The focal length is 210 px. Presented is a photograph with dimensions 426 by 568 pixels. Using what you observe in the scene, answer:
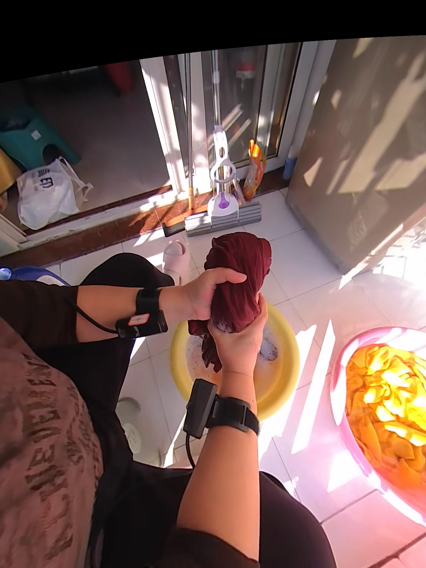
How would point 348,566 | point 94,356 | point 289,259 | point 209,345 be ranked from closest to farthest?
point 209,345 < point 94,356 < point 348,566 < point 289,259

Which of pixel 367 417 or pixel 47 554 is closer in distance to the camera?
pixel 47 554

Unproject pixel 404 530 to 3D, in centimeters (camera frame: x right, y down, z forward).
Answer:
(49.6, 63.9, 53.6)

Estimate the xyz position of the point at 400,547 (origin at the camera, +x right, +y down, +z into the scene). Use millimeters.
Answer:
(477, 669, 527)

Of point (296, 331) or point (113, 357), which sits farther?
point (296, 331)

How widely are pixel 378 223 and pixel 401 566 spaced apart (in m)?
0.881

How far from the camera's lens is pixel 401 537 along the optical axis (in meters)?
0.534

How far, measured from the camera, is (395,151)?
526 mm

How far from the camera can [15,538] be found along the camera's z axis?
0.133 metres

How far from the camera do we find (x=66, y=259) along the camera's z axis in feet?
3.228

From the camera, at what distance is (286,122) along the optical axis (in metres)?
1.031

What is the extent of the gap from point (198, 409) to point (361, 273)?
0.881 meters

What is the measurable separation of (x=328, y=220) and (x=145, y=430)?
995 mm

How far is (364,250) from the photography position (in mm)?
730

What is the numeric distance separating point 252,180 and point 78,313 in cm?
99.7

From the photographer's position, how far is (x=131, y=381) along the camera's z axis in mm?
748

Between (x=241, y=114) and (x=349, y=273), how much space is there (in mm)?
1238

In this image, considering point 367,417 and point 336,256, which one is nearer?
point 367,417

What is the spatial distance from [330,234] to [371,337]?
0.438 m

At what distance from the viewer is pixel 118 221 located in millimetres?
1060

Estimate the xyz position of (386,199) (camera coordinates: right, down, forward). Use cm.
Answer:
(48.7, -23.6, 58.0)

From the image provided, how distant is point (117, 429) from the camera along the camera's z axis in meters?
0.395

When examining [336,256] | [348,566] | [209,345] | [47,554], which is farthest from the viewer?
[336,256]
